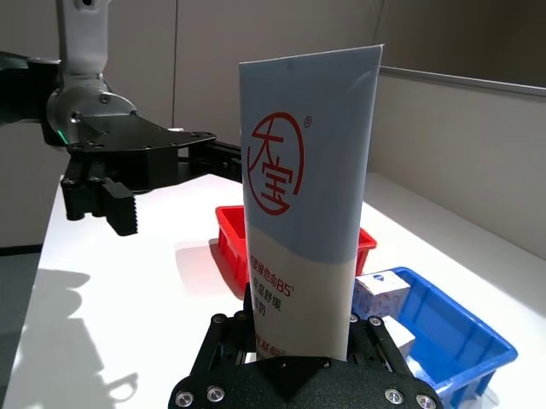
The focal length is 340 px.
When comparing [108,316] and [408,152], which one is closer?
[108,316]

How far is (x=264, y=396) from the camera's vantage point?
104 mm

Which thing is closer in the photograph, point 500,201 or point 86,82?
point 86,82

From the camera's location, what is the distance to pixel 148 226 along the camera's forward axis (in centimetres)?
62.8

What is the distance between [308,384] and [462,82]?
0.986 m

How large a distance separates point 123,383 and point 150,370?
1.17 inches

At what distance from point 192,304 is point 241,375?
15.14 inches

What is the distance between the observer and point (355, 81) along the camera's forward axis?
0.277 ft

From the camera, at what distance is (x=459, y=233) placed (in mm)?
802

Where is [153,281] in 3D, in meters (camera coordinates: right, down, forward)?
(-0.182, 0.112, 0.502)

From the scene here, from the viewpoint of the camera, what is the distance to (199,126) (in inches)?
54.35

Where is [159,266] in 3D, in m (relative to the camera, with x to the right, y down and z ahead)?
(-0.184, 0.095, 0.533)

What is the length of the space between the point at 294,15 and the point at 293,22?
24mm

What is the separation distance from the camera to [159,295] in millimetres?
479

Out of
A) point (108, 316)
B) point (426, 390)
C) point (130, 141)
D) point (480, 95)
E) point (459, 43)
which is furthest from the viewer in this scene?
point (459, 43)

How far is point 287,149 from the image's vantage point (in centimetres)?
10.4

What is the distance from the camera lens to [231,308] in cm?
47.8

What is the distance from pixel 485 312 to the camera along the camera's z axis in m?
0.565

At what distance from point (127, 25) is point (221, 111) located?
43.9 cm

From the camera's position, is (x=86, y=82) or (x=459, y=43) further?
(x=459, y=43)

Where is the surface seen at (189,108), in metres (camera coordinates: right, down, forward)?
(-0.337, -0.393, 1.334)

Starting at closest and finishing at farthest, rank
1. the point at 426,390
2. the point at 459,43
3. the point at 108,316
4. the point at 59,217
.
1. the point at 426,390
2. the point at 108,316
3. the point at 59,217
4. the point at 459,43

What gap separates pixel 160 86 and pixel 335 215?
134.6 centimetres
